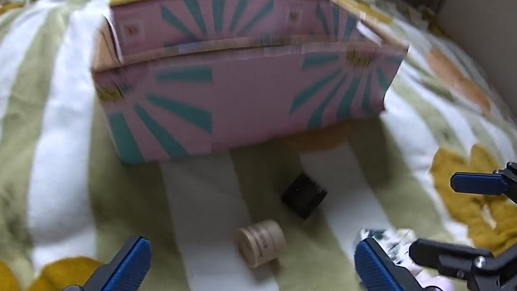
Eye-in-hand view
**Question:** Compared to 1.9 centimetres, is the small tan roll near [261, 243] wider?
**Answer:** yes

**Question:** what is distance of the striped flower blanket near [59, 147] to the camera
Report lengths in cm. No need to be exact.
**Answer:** roughly 20 centimetres

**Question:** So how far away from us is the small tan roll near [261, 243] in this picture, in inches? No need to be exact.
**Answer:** roughly 7 inches

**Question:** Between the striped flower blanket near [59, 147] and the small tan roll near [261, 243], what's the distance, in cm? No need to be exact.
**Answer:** roughly 22 centimetres

